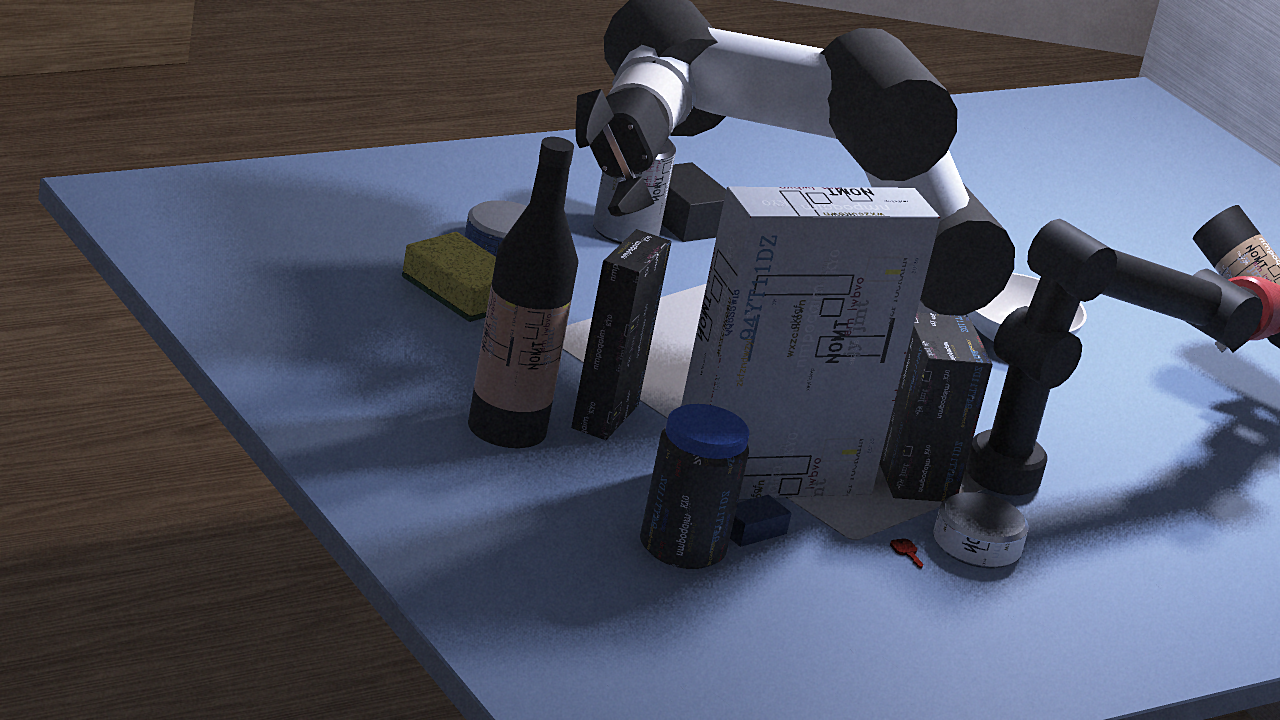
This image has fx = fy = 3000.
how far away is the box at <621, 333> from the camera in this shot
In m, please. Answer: 2.82 m.
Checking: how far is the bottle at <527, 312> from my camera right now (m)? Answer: 2.76 m.
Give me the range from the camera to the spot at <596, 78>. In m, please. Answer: 5.40 m.
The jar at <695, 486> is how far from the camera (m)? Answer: 2.65 m.
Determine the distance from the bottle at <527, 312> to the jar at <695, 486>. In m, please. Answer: 0.24 m.
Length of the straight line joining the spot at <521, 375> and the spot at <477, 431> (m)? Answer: 0.08 m.
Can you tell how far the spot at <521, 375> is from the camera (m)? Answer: 2.79 m.
